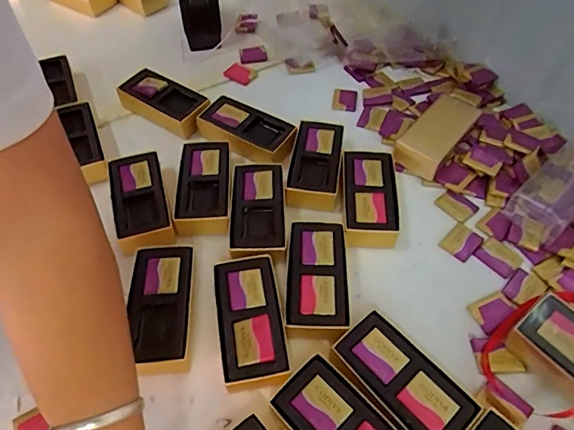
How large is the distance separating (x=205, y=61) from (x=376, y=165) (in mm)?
334

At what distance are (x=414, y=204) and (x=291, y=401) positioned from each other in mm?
267

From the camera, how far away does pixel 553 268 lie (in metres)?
0.447

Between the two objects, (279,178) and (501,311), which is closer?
(501,311)

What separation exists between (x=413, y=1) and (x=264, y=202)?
19.09 inches

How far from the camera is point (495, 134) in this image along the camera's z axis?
551 mm

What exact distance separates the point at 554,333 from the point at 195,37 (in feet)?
1.981

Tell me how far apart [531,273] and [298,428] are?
0.915 feet

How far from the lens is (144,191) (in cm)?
48.7

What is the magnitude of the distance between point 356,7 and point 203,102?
32.9 centimetres

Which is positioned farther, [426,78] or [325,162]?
[426,78]

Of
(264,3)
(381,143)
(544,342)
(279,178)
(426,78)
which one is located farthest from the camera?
(264,3)

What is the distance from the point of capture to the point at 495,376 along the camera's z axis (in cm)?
38.6

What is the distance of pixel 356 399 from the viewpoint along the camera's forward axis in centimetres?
34.9

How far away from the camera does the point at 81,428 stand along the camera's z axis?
0.858 ft

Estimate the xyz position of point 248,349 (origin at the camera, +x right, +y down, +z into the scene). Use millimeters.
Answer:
(-32, 113, 372)

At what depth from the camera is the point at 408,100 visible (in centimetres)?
61.1

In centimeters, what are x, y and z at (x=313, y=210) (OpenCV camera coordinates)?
(3.0, -0.5, 49.7)

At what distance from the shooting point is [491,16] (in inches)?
18.87

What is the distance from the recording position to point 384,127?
0.601 meters

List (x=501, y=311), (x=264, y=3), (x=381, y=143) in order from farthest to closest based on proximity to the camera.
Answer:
1. (x=264, y=3)
2. (x=381, y=143)
3. (x=501, y=311)

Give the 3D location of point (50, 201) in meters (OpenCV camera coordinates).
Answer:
(-0.130, -0.007, 0.243)

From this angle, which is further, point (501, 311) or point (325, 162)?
point (325, 162)
